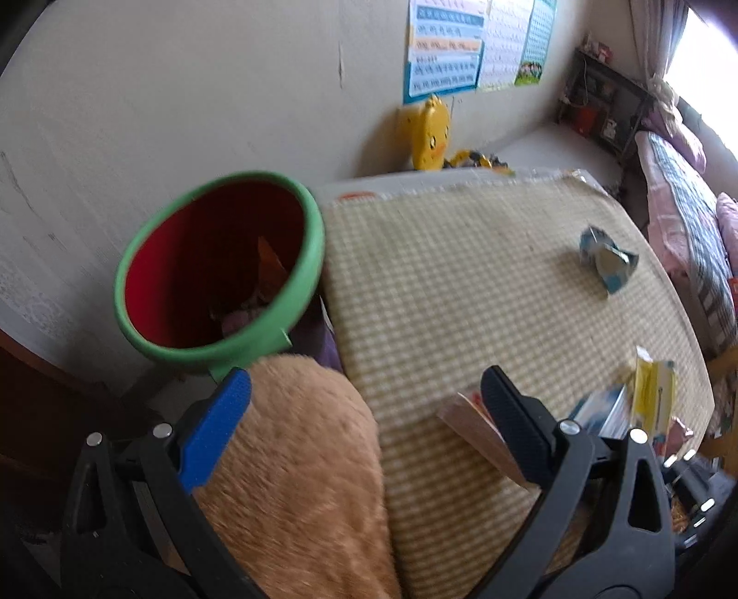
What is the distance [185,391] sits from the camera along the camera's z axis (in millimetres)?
628

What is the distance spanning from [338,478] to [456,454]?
10.3 cm

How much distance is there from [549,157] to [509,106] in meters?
0.486

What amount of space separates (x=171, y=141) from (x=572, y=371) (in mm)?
595

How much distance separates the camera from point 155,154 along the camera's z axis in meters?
0.307

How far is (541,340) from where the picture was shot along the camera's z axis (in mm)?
233

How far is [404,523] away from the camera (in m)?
0.156

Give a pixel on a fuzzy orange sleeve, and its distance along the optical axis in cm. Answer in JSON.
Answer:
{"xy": [300, 466], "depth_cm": 12.7}

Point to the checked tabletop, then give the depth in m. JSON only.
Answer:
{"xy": [461, 286], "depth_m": 0.264}

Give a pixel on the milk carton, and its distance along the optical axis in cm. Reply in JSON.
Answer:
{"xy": [475, 429], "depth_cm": 17.5}

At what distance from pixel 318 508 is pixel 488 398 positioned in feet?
0.338

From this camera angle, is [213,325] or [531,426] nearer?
[531,426]

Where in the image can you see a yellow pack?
[653,387]

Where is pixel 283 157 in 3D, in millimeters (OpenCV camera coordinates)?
(-164, -262, 499)

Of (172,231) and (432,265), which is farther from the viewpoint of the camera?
(172,231)

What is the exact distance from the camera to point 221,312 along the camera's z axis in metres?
0.416

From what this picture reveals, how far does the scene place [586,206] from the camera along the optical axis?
13.45 inches

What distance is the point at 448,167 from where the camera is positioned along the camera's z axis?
817mm

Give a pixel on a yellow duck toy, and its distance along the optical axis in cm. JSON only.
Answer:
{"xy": [431, 134], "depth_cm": 63.1}

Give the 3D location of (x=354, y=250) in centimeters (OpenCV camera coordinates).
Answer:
(-1.2, -4.0, 28.5)

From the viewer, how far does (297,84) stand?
397 millimetres

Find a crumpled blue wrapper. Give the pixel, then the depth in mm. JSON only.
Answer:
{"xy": [607, 258], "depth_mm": 257}
